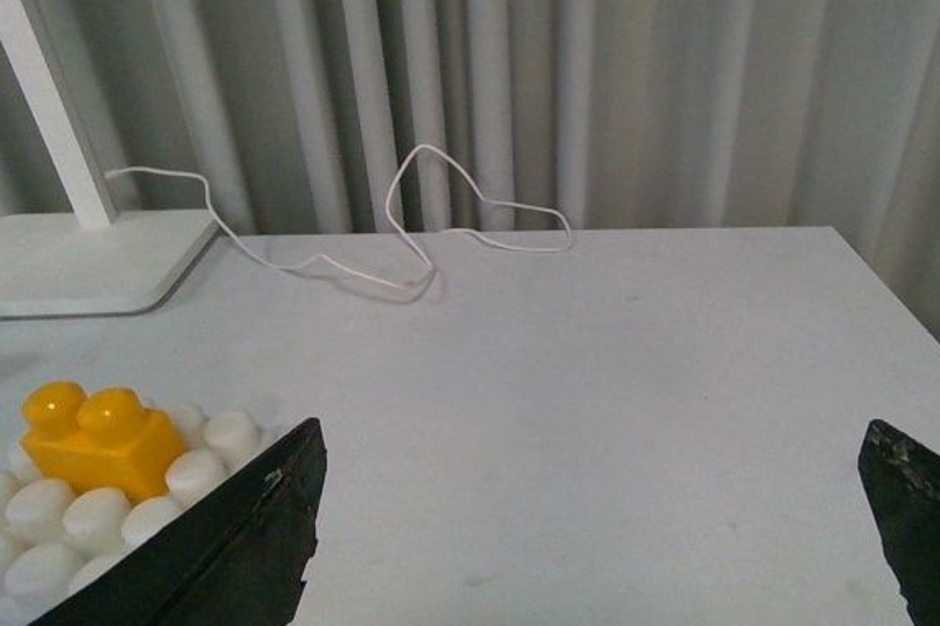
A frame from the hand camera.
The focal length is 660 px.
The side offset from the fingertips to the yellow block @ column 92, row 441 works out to 0.213 m to the left.
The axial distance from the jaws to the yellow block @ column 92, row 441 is 0.152 m.
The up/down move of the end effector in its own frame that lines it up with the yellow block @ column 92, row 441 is 0.146 m down.
